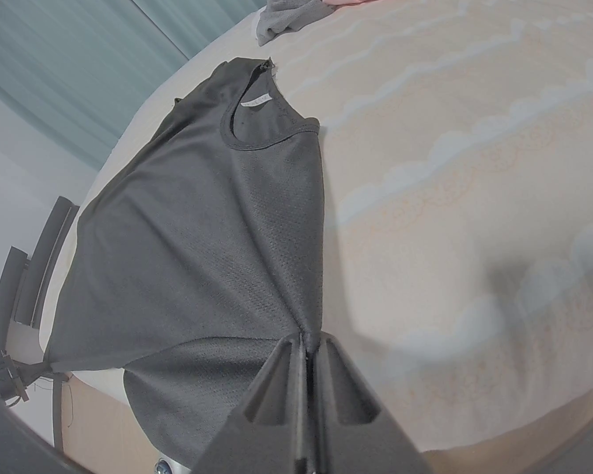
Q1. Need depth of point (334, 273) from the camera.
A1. 0.107 metres, roughly.

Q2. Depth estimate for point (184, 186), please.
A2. It's about 0.210 metres away.

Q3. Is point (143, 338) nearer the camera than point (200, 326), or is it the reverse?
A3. point (200, 326)

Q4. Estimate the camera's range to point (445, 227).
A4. 0.088 metres or so.

